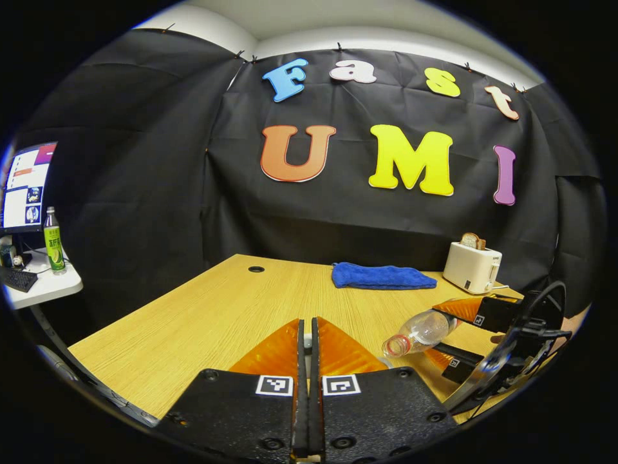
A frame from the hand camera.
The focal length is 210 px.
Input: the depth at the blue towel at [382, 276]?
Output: 55.6 centimetres
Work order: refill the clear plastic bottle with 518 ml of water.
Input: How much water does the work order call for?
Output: 518 ml
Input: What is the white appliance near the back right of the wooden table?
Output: A toaster
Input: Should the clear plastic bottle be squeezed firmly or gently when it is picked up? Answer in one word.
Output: Gently
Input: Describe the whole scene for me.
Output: A light wooden table stands in front of black sheets hung as a backdrop, with large colorful letters spelling "Fast UMI" on them. Two grippers with orange fingers are in view, along with a folded blue cloth, a clear bottle and a small white appliance. On the left, a white surface holds a green bottle near a lit screen.
